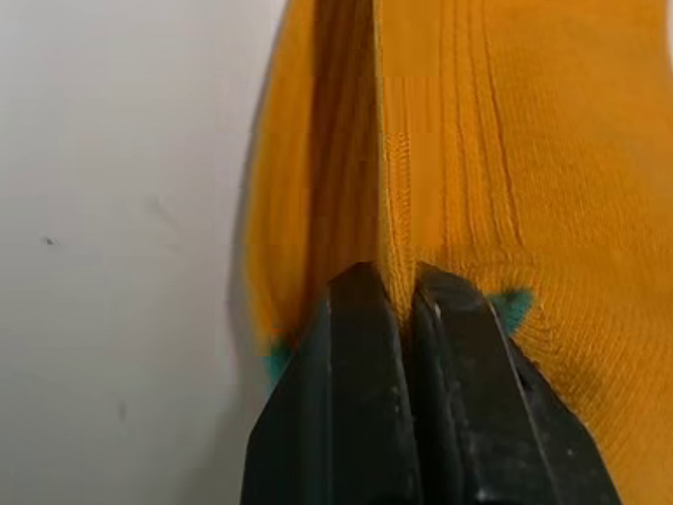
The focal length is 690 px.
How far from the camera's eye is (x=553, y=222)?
109 mm

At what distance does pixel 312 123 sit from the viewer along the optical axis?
11.2cm

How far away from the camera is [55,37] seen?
122 millimetres

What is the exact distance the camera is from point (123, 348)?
10.6cm

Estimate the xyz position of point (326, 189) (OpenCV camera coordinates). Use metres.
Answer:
(-0.002, -0.010, 0.108)

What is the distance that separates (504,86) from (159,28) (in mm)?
63

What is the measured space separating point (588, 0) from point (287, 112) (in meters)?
0.065

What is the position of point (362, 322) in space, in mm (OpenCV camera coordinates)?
(3, 7, 76)

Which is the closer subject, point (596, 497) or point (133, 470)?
point (596, 497)

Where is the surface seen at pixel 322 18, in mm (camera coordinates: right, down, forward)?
(-2, -41, 119)

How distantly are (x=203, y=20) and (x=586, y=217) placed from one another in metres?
0.077

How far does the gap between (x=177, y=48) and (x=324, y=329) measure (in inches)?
2.87

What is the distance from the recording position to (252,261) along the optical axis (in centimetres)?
10.9

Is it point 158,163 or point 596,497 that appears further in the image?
point 158,163

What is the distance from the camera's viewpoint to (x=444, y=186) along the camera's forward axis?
10.8 cm

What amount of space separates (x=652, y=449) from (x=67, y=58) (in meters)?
0.114

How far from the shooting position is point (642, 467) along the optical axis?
0.095m

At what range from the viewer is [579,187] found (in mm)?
112

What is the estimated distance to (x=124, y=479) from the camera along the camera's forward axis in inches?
3.95

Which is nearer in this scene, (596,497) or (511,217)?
(596,497)

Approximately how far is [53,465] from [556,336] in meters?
0.075
